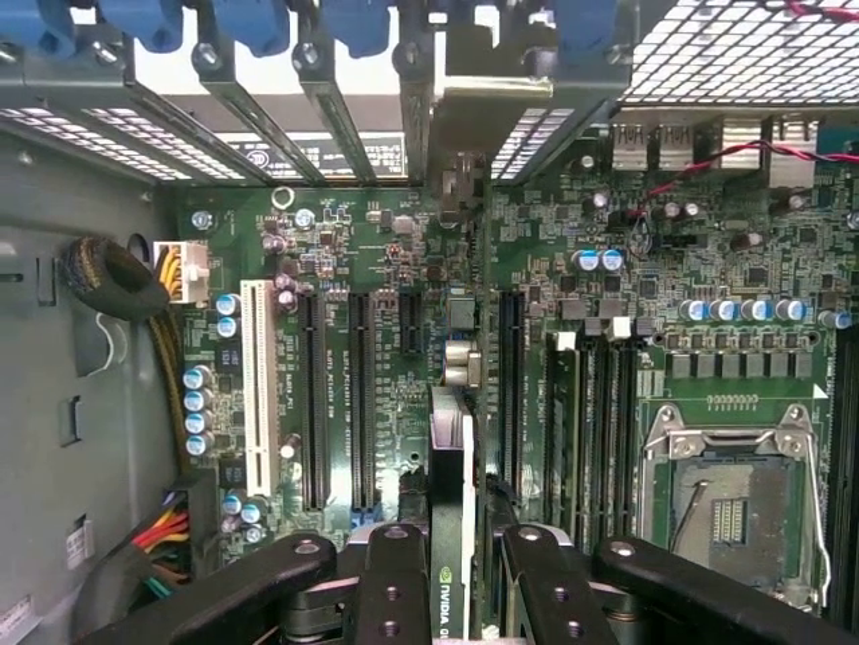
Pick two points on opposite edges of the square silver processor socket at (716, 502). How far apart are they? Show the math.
True size ~ 7.5 cm
Edge pixels: (642, 502), (820, 502)
Size in pixels = 820 - 642 = 178 px
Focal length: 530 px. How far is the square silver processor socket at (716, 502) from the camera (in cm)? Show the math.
Distance = focal length * true size / size in pixels = 530 * 7.5 / 178 = 22.3 cm
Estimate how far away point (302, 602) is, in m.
0.091
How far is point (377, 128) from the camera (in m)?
0.143
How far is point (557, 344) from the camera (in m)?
0.201
